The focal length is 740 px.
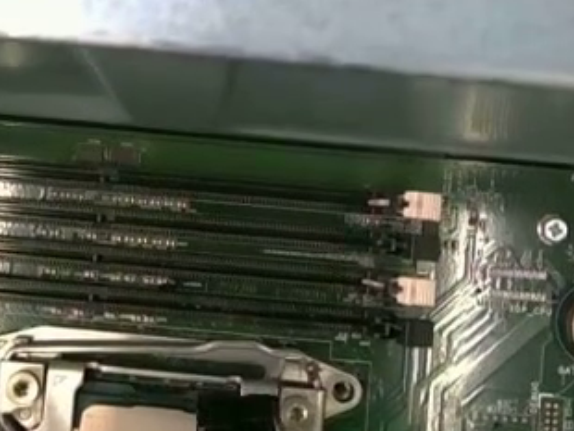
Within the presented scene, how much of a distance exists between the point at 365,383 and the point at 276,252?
0.135 ft

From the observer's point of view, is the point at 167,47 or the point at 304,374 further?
the point at 304,374

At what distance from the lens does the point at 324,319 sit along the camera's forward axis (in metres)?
0.196

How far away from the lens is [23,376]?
182 mm

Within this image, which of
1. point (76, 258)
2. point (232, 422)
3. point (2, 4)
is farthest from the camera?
point (76, 258)

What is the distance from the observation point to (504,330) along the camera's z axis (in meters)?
0.204

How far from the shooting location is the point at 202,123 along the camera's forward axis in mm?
177

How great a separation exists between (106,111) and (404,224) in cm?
7.8

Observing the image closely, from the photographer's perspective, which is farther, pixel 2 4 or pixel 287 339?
pixel 287 339

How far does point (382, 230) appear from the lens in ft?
0.630

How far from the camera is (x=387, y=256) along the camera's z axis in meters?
0.190

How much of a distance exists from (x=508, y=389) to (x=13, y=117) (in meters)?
0.146

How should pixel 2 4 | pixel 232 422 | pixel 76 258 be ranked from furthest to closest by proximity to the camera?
pixel 76 258 > pixel 232 422 > pixel 2 4

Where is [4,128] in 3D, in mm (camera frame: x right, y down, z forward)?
(-74, -23, 185)

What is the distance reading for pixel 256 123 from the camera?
0.577ft

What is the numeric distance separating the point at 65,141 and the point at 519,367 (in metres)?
0.132

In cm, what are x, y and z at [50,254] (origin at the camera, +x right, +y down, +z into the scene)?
(-6.1, 1.0, 18.7)

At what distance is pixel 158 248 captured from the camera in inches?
7.49

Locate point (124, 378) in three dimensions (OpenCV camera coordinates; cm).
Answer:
(-4.1, 4.1, 18.7)

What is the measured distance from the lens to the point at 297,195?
194 millimetres

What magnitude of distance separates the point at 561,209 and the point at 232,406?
0.107 metres

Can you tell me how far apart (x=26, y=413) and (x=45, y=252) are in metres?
0.041

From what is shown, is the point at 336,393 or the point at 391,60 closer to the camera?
the point at 391,60
